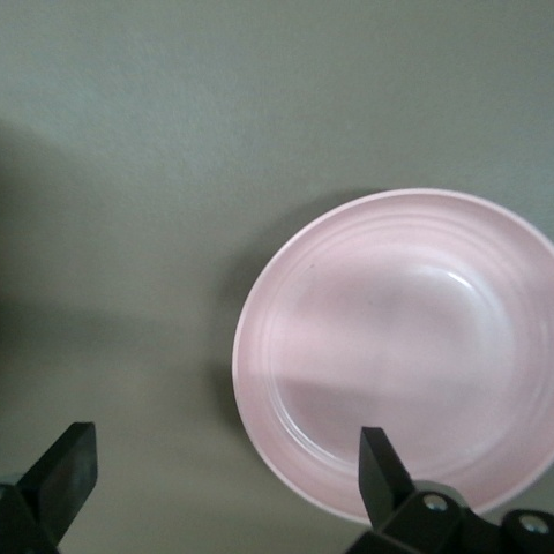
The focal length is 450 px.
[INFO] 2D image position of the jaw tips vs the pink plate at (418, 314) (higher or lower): Lower.
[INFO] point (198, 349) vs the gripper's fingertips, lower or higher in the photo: Higher.
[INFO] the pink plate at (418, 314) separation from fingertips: 15.8 cm.
